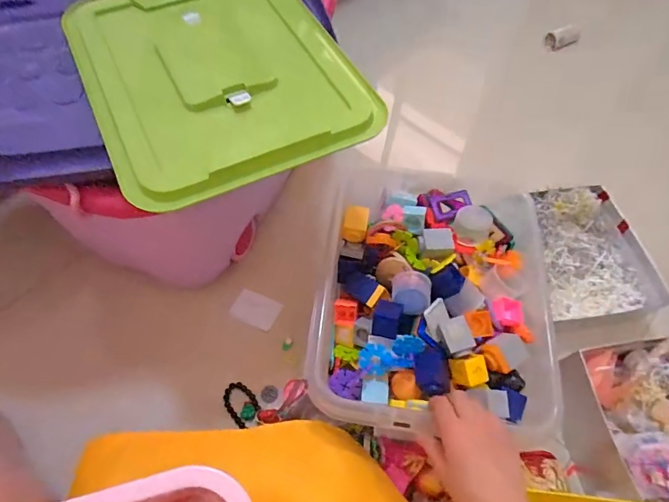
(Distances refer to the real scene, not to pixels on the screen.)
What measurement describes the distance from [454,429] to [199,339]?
22.33 inches

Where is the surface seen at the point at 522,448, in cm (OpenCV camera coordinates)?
(27.7, 29.4, 62.6)

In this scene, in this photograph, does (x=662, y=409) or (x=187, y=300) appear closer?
(x=662, y=409)

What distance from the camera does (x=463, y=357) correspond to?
506 mm

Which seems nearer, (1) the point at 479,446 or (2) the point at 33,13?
(1) the point at 479,446

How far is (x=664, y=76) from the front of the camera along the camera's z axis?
166.9cm

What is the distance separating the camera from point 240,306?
25.98 inches

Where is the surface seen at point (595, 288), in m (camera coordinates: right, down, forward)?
(0.413, 0.061, 0.683)

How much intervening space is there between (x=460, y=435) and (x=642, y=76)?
193.1 cm

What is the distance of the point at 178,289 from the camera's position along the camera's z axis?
0.77 meters

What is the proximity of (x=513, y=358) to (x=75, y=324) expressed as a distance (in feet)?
2.27

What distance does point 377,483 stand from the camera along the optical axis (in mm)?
464

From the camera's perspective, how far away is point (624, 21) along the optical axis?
1.80 metres

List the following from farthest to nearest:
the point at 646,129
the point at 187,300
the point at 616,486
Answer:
the point at 646,129 > the point at 187,300 > the point at 616,486

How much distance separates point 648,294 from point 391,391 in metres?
0.48

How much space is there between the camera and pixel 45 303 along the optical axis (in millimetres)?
658

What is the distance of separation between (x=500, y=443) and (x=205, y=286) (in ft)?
1.90

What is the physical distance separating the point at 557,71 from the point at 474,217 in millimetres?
1878

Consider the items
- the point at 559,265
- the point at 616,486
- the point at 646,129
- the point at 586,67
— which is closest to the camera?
the point at 616,486

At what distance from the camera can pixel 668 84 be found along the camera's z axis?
5.454 ft

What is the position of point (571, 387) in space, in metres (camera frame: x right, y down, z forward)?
(0.317, 0.184, 0.573)

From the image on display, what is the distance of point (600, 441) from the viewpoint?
1.779 feet

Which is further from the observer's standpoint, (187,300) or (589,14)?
(589,14)
